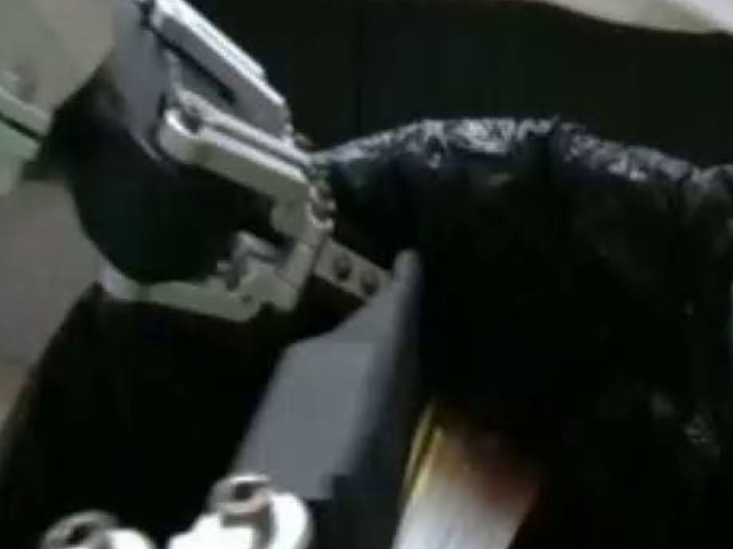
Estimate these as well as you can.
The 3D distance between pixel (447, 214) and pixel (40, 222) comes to 0.553m.
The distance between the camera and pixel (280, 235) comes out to 0.229m.
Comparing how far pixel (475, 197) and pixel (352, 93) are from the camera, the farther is pixel (352, 93).
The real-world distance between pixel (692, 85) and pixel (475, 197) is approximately 0.464m.
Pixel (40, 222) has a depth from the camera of 0.700m.
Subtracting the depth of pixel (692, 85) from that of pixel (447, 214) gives -0.382m.
